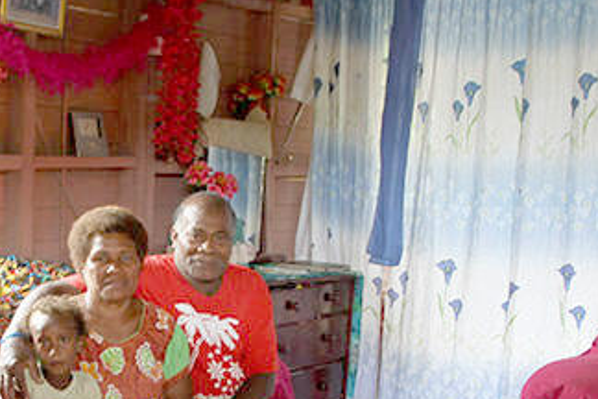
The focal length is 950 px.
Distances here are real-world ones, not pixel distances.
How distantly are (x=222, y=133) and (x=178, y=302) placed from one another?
76.8 inches

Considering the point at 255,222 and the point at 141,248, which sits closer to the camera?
the point at 141,248

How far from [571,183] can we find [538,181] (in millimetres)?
154

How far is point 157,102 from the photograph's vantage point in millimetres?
4668

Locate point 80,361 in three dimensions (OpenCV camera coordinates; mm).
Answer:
(-653, 483, 2765)

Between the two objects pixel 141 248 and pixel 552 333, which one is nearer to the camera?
pixel 141 248

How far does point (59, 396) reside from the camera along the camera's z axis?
2.68m

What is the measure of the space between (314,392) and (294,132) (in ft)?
5.28

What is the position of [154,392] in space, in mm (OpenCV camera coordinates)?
(-446, 598, 2882)

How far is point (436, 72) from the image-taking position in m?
5.18

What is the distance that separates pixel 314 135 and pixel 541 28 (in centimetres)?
128

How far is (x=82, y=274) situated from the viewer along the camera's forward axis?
2.85 metres

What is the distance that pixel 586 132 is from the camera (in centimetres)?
475

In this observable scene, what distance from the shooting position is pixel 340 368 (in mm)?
5066

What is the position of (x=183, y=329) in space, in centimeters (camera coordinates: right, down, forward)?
(-38, 43, 312)

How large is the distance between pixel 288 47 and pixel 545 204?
1.70m

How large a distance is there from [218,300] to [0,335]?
81cm

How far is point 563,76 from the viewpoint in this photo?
4.84 meters

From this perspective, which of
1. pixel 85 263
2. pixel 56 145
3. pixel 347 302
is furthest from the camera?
pixel 347 302

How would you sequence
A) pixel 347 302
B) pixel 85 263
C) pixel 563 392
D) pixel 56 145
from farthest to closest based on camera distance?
pixel 347 302 > pixel 56 145 > pixel 563 392 > pixel 85 263

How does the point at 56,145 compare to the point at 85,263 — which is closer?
the point at 85,263

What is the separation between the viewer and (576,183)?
15.6 ft

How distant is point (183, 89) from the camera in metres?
4.67
